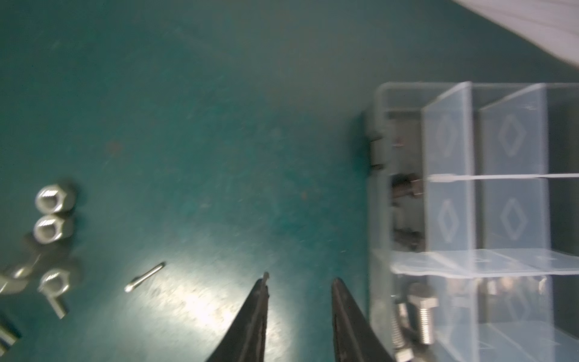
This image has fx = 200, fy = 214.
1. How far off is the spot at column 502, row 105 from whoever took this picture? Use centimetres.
Roughly 20.0 cm from the viewpoint.
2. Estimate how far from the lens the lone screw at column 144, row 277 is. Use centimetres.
20.4 cm.
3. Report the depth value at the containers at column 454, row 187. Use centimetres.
Somewhere near 17.2 cm.
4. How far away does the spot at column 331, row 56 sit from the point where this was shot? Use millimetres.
The camera is 223 mm from the spot at column 331, row 56.
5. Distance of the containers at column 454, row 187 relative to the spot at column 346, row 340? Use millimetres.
It comes to 161 mm.
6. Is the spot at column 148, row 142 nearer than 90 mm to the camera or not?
no
